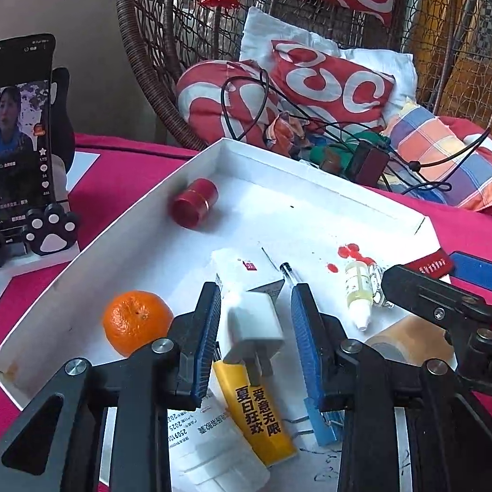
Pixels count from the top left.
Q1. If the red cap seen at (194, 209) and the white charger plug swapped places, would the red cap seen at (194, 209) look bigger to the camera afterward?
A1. yes

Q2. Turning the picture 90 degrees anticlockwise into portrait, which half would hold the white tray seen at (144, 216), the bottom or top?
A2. bottom

